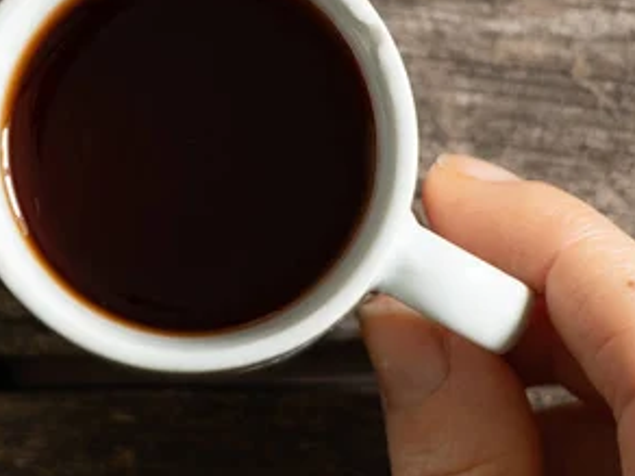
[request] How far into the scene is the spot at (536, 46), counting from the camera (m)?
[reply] 0.33 m
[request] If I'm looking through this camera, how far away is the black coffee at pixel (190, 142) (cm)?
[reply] 31 cm
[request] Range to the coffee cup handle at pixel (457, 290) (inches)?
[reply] 11 in
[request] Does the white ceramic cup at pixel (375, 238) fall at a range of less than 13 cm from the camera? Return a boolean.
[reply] false
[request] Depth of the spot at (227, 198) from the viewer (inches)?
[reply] 12 in
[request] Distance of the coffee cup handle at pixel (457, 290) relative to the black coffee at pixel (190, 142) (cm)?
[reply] 5 cm
